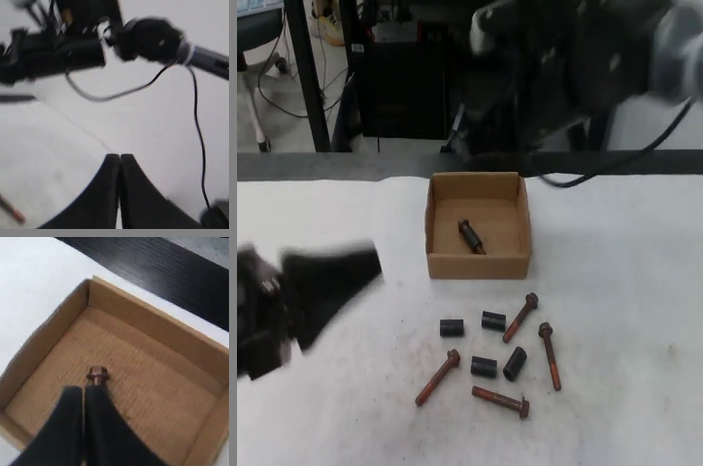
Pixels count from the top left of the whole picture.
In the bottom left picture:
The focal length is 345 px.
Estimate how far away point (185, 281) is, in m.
0.354
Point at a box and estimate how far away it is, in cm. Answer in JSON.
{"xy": [47, 338], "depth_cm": 30.4}
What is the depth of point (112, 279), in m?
0.350
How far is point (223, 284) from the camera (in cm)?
35.1
